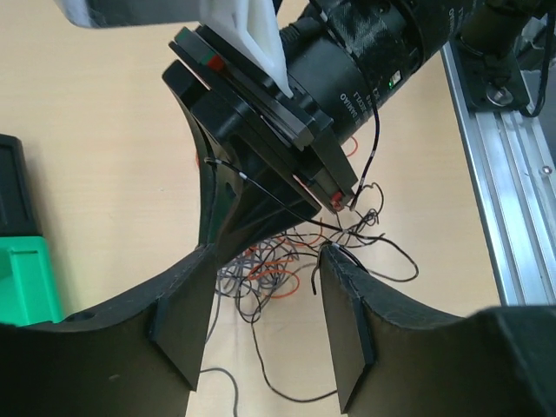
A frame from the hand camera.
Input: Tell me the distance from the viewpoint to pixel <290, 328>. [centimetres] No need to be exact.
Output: 31 cm
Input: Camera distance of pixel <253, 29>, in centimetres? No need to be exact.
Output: 11 cm
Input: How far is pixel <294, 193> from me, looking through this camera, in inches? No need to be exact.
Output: 7 in
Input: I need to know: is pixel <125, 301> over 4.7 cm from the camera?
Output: yes
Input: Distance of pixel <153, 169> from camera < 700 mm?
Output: yes
